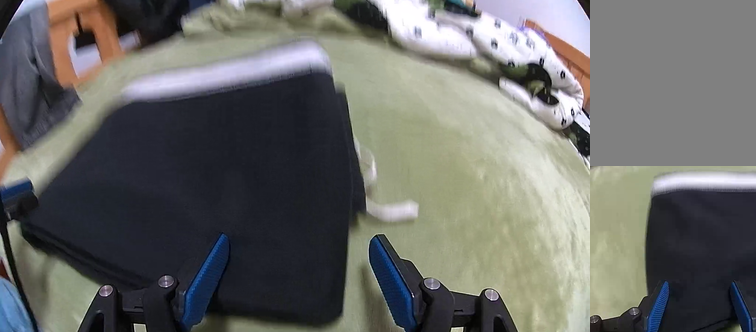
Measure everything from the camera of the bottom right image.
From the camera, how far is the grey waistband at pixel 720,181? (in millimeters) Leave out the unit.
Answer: 240
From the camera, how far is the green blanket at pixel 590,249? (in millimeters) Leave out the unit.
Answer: 213
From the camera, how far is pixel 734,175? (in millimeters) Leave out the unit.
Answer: 249
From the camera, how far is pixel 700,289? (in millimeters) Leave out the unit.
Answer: 127
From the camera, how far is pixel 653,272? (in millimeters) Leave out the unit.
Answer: 153
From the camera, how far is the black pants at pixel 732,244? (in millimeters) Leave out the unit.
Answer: 153
